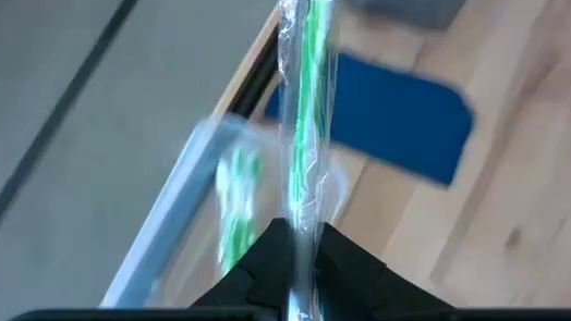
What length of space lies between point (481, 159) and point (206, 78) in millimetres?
1175

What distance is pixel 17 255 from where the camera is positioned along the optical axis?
1.300m

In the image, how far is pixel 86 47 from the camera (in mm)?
1506

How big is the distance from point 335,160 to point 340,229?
68 mm

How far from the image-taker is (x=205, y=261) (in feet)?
1.133

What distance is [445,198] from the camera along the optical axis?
13.14 inches

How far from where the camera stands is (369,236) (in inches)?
13.17

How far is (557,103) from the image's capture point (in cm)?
34.1

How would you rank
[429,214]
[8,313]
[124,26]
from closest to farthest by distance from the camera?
[429,214] → [8,313] → [124,26]

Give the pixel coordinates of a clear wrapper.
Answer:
[305, 105]

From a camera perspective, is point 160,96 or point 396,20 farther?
point 160,96

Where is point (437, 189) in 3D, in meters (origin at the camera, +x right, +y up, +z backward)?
(0.142, -0.028, -0.337)

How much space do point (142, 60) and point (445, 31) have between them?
133.1 cm

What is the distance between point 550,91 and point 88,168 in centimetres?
143.7

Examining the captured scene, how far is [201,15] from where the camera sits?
144.2cm

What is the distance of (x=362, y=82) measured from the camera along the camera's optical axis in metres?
0.373

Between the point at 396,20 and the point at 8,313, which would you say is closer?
the point at 396,20

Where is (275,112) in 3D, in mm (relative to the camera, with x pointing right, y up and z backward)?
(-12, 51, -379)
